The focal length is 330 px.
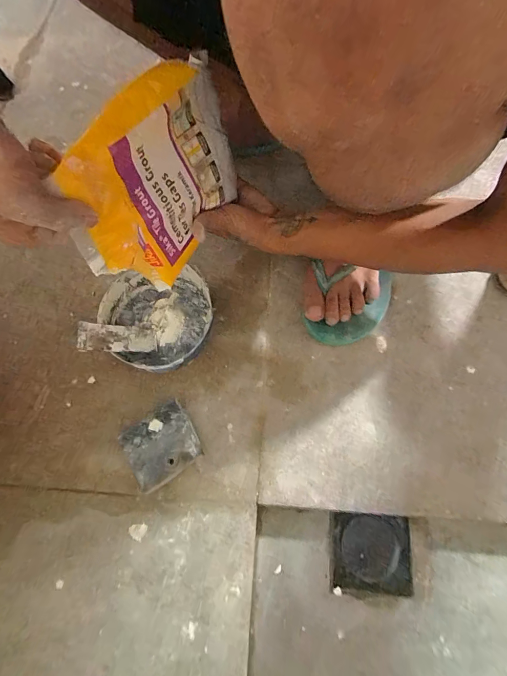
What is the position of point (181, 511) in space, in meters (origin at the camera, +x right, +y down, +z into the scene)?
(-0.081, 0.194, 0.367)

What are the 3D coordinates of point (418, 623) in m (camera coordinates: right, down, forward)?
(0.205, 0.354, 0.406)

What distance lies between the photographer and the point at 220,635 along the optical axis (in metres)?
0.328

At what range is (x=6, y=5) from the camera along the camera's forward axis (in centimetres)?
71.4

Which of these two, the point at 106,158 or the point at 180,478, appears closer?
the point at 106,158

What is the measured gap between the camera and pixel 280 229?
397 millimetres

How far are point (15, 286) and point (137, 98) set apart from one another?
33.9 cm

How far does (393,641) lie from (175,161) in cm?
60.0

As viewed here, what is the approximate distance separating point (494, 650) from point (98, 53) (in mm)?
1157

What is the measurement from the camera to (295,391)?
1.348ft

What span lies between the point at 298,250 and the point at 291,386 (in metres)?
0.168

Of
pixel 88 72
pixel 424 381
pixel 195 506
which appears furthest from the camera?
pixel 88 72

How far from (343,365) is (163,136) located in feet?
1.050

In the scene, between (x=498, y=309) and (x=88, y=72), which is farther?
(x=88, y=72)

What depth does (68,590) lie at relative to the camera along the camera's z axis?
34.1cm

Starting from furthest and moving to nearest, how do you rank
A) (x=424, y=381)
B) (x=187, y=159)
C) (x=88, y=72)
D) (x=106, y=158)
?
(x=88, y=72) → (x=424, y=381) → (x=187, y=159) → (x=106, y=158)

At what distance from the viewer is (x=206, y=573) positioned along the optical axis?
34.7 cm

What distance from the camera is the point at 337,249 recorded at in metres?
0.357

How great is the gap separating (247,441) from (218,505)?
3.00 inches

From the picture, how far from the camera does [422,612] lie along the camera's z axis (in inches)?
16.10

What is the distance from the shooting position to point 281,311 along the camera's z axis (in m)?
0.451

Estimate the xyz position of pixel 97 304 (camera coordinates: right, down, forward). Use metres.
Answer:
(-0.219, -0.047, 0.460)

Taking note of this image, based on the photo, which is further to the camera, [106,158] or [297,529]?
[297,529]
